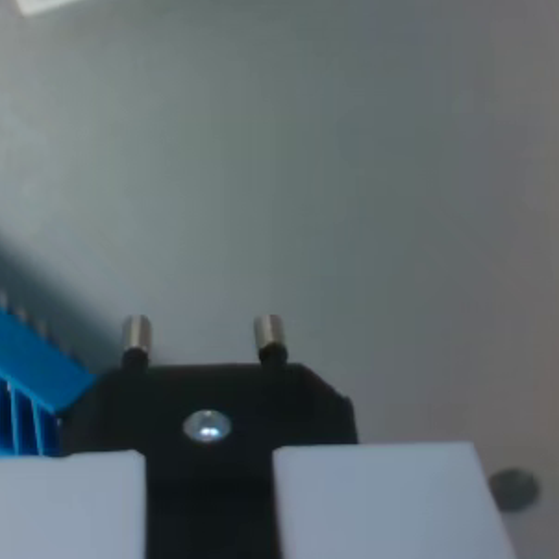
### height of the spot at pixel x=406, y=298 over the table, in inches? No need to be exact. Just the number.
0

